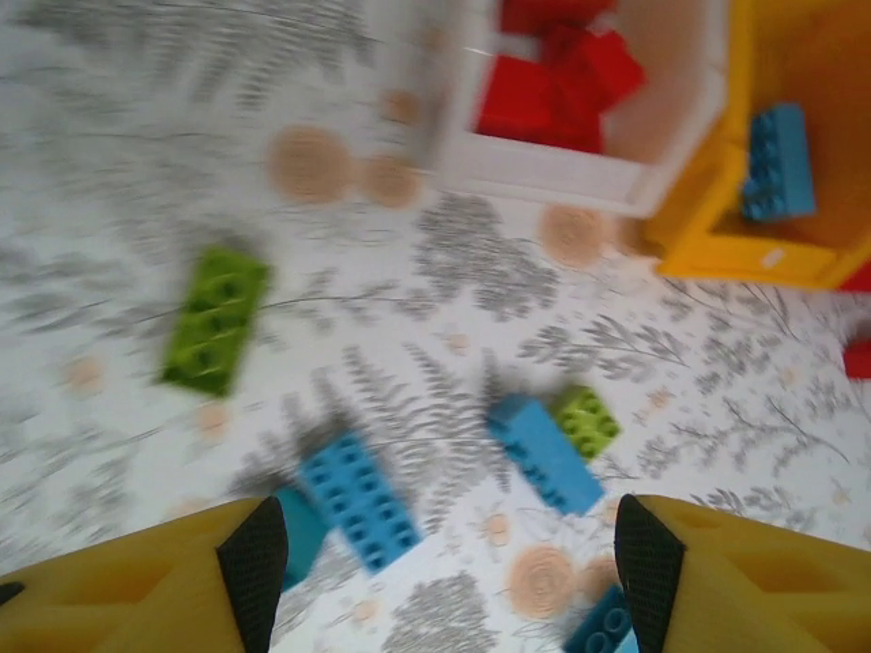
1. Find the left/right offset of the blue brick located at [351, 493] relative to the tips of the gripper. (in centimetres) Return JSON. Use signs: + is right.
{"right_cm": -4.3}
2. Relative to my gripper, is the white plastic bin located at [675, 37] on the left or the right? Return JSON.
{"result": "right"}
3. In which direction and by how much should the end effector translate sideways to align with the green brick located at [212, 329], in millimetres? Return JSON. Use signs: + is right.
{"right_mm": -101}
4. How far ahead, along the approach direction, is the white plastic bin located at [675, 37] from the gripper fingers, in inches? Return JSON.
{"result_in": 8.9}
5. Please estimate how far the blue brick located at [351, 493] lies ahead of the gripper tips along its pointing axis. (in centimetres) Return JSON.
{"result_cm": 11.7}
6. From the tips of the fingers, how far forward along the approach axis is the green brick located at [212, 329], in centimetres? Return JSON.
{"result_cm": 13.7}
